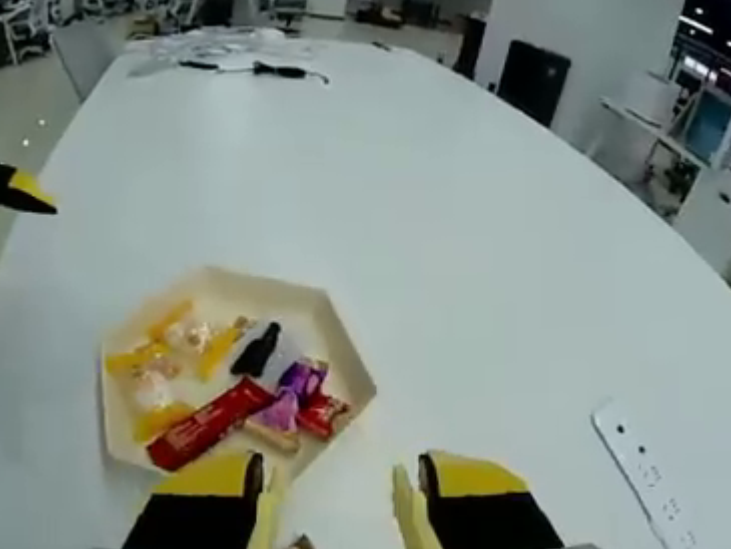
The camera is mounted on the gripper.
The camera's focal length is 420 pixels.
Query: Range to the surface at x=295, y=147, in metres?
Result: 0.68
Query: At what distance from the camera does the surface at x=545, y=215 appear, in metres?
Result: 0.66
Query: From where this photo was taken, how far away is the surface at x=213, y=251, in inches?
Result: 17
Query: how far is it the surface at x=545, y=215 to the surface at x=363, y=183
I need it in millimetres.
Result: 309
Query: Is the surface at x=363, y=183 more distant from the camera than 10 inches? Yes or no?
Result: Yes
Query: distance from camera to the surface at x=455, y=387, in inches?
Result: 14
